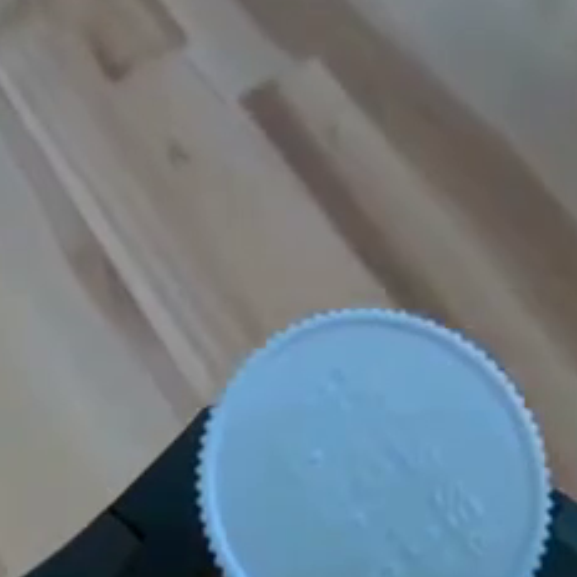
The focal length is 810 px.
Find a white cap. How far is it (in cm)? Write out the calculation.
Location: (371, 463)
Endpoints: (200, 488), (548, 488)
Size in the image = 548 - 200 = 348 px
True size ≈ 2.6 cm
Distance from the camera = focal length × true size / size in the image = 810 × 2.6 / 348 = 6.1 cm
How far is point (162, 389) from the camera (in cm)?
31.8
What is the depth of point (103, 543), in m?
0.07
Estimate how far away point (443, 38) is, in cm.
37.9
